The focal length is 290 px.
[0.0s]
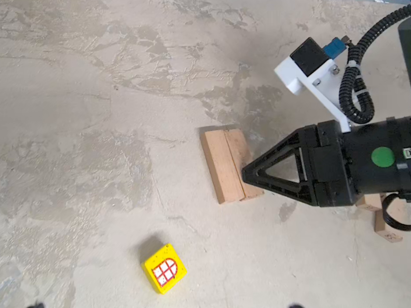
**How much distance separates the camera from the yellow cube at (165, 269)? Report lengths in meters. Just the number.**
0.26

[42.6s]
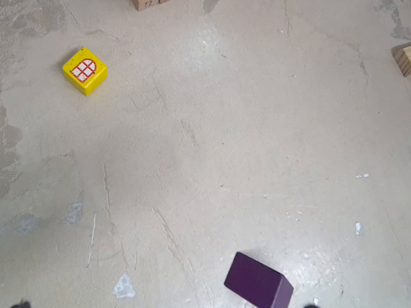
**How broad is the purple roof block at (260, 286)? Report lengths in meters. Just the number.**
0.03

